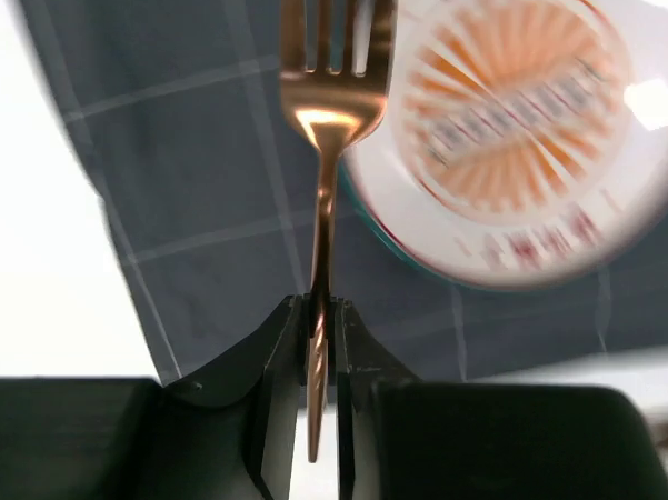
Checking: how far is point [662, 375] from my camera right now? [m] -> Around 0.309m
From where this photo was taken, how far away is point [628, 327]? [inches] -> Around 11.5in
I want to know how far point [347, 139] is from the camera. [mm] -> Around 131mm
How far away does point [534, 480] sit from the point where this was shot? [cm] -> Around 2.9cm
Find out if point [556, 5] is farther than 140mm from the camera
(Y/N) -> Y
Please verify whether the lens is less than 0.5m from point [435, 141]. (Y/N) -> Y
